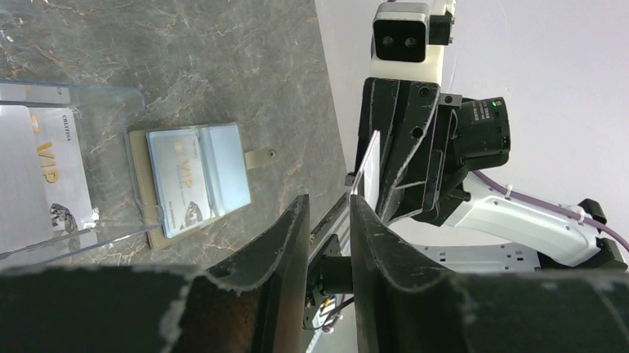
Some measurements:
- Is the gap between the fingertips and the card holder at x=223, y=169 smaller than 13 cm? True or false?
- false
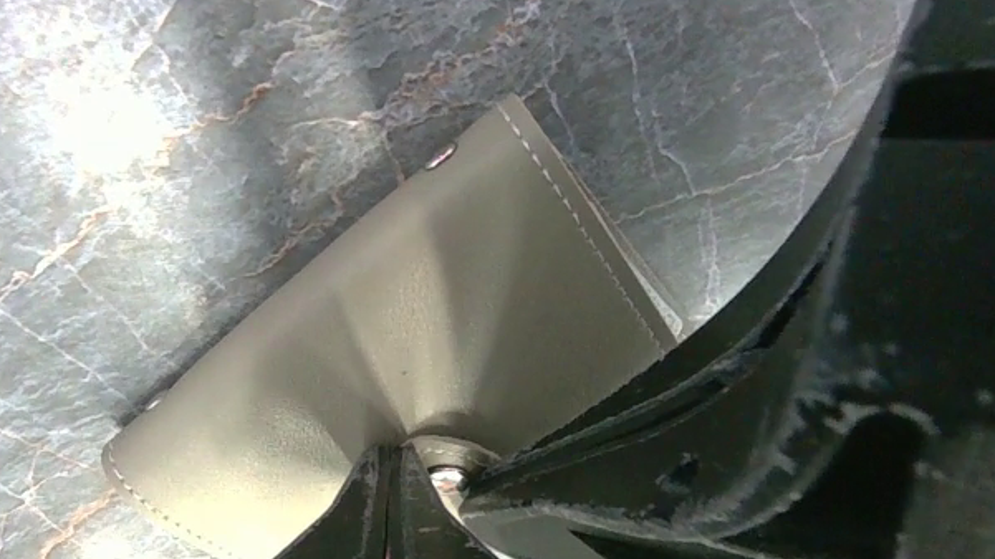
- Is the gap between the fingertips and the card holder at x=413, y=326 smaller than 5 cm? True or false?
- true
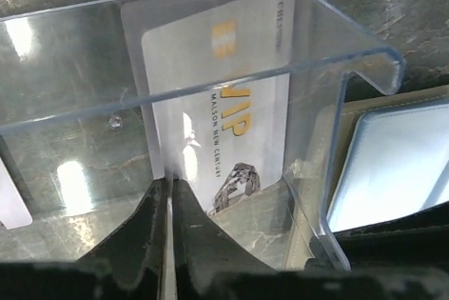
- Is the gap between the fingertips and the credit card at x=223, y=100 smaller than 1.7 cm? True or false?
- false
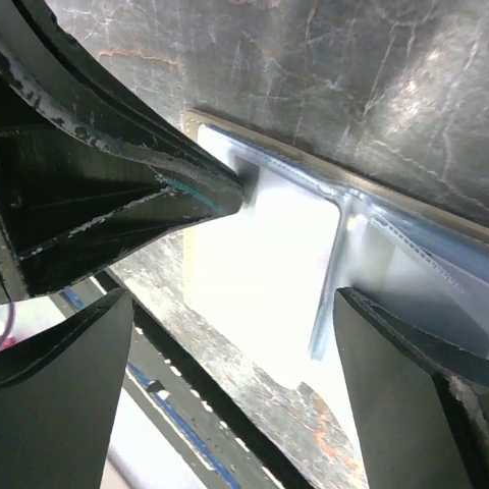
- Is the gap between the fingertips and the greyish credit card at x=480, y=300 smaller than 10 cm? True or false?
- true
